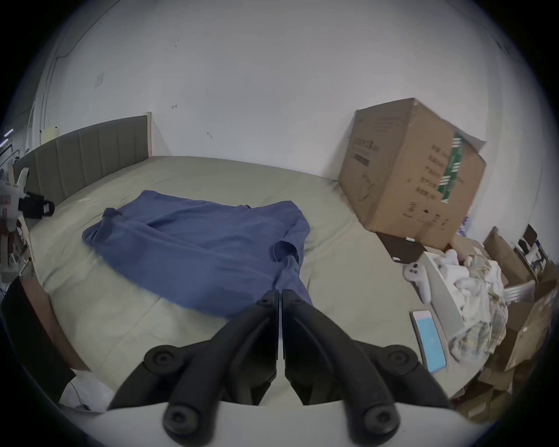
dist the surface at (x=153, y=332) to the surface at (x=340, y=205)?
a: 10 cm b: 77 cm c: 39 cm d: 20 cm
b
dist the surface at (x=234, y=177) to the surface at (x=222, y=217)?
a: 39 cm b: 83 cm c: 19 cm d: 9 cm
a
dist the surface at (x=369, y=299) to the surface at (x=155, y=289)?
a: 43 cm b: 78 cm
a
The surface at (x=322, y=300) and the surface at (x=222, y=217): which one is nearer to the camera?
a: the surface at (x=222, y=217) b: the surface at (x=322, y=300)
b
